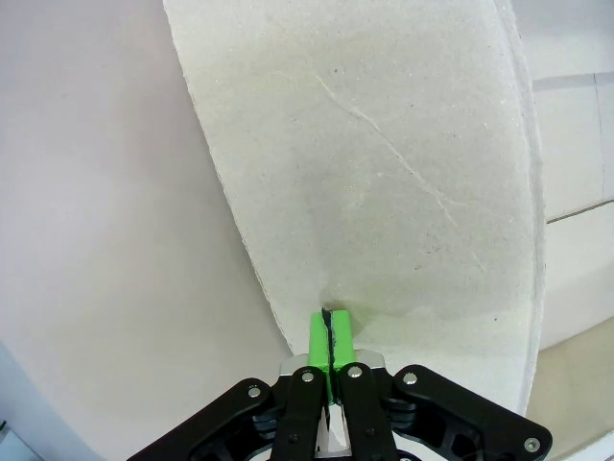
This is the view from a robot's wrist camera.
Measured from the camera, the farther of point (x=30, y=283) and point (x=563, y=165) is point (x=30, y=283).
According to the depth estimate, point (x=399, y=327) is 14.7cm from the camera.
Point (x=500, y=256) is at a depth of 12.0cm.
